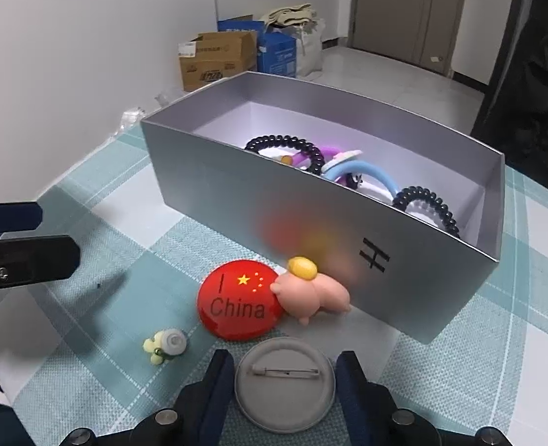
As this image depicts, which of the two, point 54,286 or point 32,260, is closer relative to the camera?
point 32,260

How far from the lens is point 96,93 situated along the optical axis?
851mm

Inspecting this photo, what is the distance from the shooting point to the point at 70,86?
75.4 centimetres

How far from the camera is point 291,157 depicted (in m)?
0.196

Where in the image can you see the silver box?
[303,214]

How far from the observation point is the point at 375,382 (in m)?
0.109

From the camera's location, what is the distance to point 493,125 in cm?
39.4

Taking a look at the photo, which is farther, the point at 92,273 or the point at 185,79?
the point at 185,79

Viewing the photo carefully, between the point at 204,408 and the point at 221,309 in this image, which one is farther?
the point at 221,309

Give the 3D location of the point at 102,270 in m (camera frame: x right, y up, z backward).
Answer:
(-0.100, -0.024, -0.156)

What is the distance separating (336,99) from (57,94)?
0.974 m

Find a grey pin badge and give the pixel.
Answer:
(285,391)

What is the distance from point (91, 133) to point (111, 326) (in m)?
1.031

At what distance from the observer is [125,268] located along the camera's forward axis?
0.514 feet

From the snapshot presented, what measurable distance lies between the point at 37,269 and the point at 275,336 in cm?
10.6

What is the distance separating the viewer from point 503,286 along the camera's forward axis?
0.460 feet

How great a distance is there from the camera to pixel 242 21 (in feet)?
3.623

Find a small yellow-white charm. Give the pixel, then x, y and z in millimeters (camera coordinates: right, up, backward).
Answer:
(166, 344), at (-47, -50, -115)

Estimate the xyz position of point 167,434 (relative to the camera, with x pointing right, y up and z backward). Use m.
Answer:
(-0.028, -0.052, -0.060)

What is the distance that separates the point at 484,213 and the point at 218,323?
0.137 m
